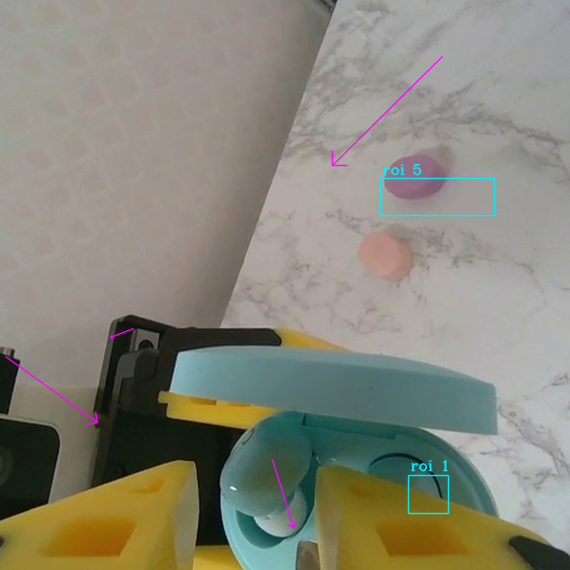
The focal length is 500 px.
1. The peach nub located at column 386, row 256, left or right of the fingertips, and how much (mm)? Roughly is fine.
Right: 129 millimetres
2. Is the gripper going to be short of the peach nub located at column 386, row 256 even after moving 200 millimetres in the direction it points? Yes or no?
Yes
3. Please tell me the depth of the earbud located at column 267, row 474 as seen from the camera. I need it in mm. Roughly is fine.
97 millimetres
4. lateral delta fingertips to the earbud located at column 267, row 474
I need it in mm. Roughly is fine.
Right: 2 millimetres
